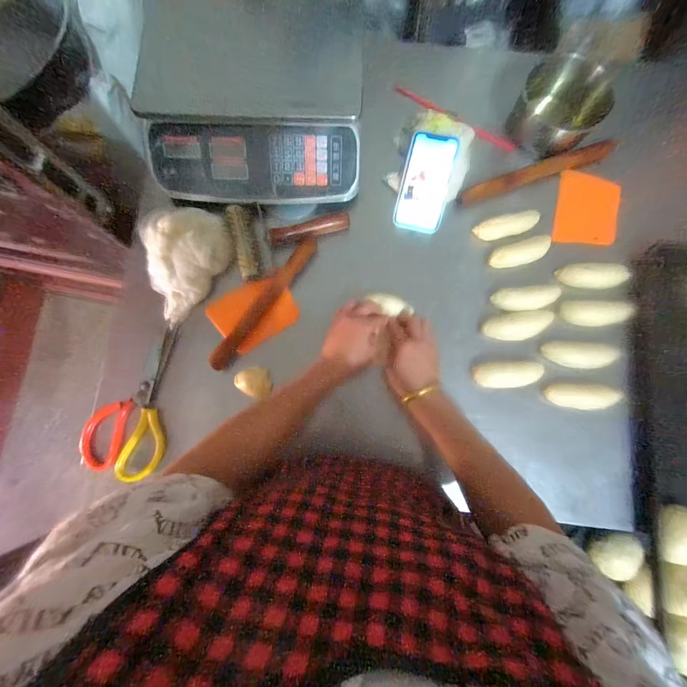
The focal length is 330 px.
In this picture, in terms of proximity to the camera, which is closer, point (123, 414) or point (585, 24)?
point (123, 414)

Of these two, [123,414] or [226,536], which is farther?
[123,414]

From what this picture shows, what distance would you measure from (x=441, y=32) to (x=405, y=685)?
1704mm

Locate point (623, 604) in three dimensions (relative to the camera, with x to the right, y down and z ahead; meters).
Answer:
(0.204, 0.190, 0.241)

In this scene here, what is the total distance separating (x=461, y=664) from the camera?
17.1 cm

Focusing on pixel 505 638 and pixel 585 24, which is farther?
pixel 585 24

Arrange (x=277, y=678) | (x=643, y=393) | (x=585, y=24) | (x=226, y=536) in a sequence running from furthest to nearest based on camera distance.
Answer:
(x=585, y=24) → (x=643, y=393) → (x=226, y=536) → (x=277, y=678)

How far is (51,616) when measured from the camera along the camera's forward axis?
0.505 feet

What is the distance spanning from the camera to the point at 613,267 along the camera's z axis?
1.718 feet

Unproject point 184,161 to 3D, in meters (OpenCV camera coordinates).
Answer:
(-0.241, -0.275, 0.501)

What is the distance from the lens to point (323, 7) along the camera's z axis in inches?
45.92

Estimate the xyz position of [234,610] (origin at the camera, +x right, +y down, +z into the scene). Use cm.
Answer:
(-5.4, 13.2, 16.4)

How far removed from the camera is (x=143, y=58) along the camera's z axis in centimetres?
106.9

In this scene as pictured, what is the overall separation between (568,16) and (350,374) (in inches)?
56.46

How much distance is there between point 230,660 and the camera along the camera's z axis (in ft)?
0.481

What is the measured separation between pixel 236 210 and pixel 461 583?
539mm

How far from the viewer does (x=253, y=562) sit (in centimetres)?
18.9

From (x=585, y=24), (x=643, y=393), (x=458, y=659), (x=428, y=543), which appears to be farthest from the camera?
(x=585, y=24)

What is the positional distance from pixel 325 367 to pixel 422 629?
290 millimetres

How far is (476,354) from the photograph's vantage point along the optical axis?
1.691 ft

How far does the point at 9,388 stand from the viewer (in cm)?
143.6

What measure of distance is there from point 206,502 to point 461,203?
0.538m

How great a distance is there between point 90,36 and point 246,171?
2.907ft
